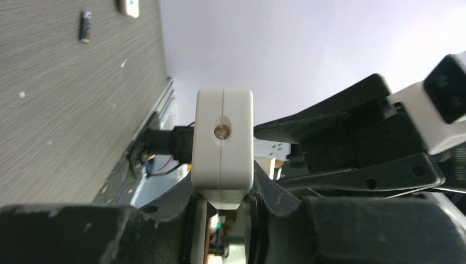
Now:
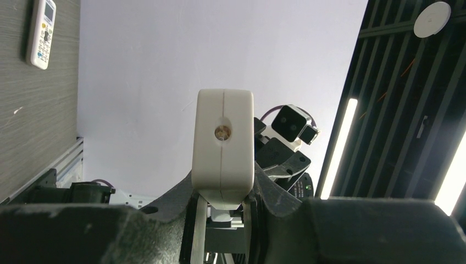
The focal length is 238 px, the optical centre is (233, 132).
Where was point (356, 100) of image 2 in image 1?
out of view
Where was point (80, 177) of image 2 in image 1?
[175, 114]
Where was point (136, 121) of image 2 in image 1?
[218, 57]
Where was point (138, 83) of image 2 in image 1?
[217, 15]
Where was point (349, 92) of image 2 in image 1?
out of view
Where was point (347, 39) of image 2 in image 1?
out of view
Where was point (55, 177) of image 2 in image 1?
[158, 118]
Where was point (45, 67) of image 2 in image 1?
[136, 15]
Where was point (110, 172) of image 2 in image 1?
hidden
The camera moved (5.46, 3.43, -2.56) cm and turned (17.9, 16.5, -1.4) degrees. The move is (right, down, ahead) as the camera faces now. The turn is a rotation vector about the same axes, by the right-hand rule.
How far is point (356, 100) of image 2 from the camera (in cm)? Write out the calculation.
In image 1: out of view, so can't triangulate
Depth by eye ≈ 238.0 cm
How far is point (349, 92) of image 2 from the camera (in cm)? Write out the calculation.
In image 1: out of view, so can't triangulate
Depth by eye ≈ 250.0 cm
